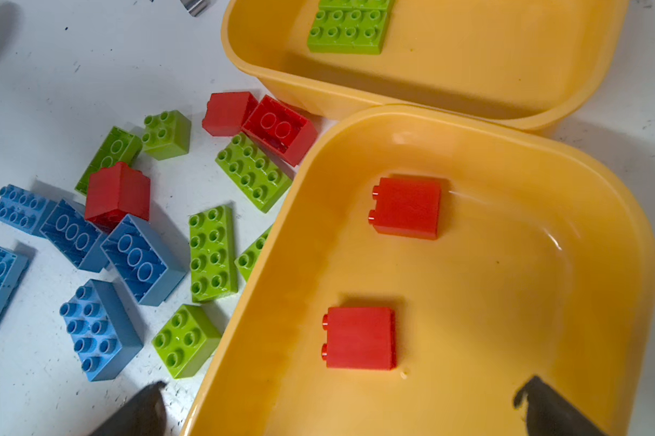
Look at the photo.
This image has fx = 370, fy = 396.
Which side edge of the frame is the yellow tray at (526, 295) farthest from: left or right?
Left.
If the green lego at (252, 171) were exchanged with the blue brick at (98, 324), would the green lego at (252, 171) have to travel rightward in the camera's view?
No.
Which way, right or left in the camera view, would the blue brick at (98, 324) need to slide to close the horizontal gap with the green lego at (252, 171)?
Right.
